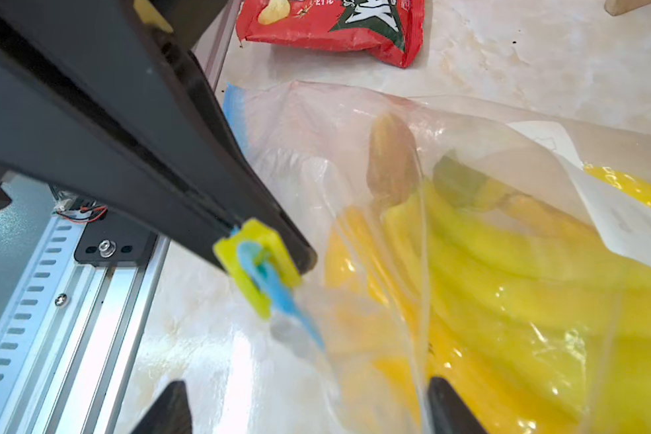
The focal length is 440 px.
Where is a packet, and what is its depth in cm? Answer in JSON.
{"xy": [326, 2], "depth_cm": 46.8}
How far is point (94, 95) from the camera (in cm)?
8.0
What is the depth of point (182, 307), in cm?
33.7
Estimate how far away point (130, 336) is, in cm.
33.3
